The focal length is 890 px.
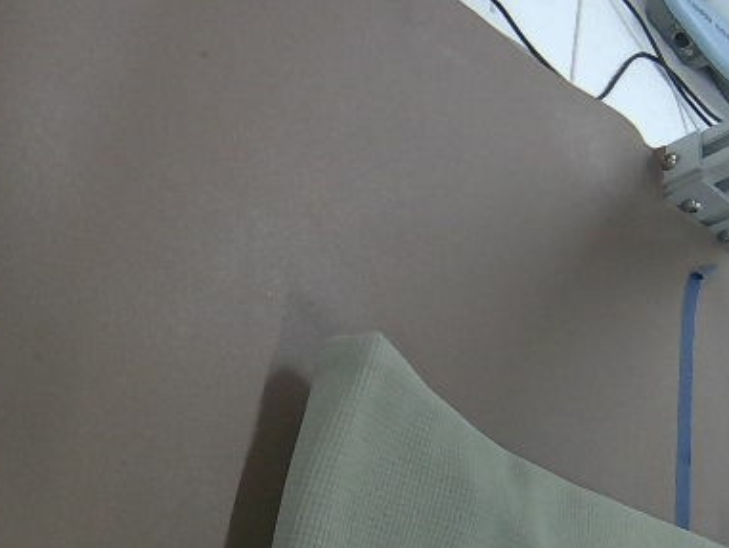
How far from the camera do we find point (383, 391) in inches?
12.01

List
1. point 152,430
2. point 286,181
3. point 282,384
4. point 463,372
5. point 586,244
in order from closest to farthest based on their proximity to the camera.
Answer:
point 152,430 → point 282,384 → point 286,181 → point 463,372 → point 586,244

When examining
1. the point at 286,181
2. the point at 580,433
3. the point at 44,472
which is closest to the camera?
the point at 44,472

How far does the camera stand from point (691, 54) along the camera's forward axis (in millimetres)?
777

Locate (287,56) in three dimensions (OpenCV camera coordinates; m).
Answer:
(-0.030, -0.084, 0.352)

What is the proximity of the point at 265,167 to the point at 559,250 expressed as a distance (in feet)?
0.51

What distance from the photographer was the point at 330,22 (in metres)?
0.37

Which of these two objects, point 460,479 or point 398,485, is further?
point 460,479

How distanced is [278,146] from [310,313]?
65 millimetres

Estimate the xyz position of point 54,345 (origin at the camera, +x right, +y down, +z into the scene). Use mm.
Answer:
(-90, 21, 251)

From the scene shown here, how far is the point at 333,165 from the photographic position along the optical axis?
13.65 inches

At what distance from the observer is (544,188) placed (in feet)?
1.39

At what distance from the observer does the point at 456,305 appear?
0.36 metres

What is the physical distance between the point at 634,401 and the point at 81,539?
26.7cm

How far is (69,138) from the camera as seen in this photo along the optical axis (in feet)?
0.92

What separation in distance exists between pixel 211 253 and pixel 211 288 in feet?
0.04

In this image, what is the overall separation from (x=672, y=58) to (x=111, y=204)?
0.62m

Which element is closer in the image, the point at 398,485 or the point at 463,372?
the point at 398,485

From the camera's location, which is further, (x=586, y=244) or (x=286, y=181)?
(x=586, y=244)

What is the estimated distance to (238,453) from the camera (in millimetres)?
277

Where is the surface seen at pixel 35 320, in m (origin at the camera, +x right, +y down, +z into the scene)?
(-0.095, 0.013, 0.250)

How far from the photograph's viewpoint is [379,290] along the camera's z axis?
1.115 ft

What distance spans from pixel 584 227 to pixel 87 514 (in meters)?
0.28
